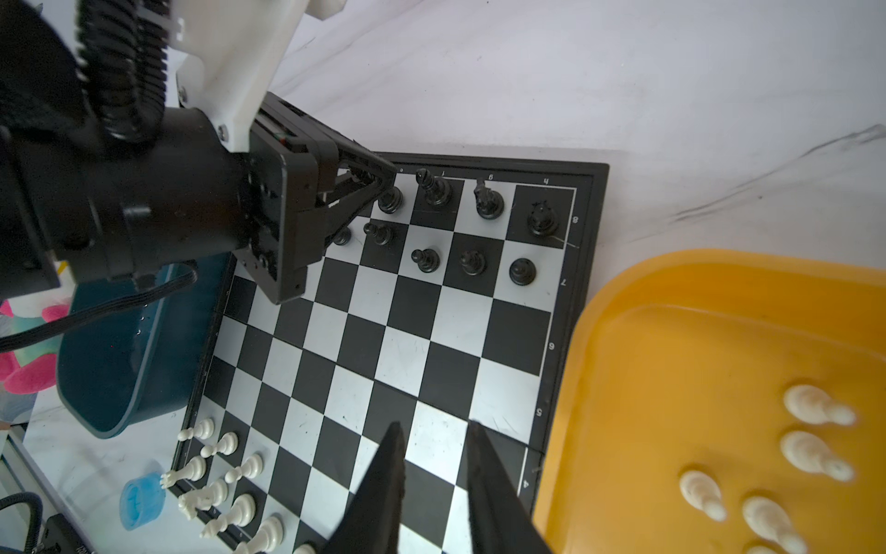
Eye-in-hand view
**Question:** Would the white pawn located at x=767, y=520 be on the right or left hand side of a person facing the camera head-on?
**Answer:** left

**Question:** Suppose the white pawn stays put and the gripper edges left from the camera's view. Does the gap between them shrink?
**Answer:** no

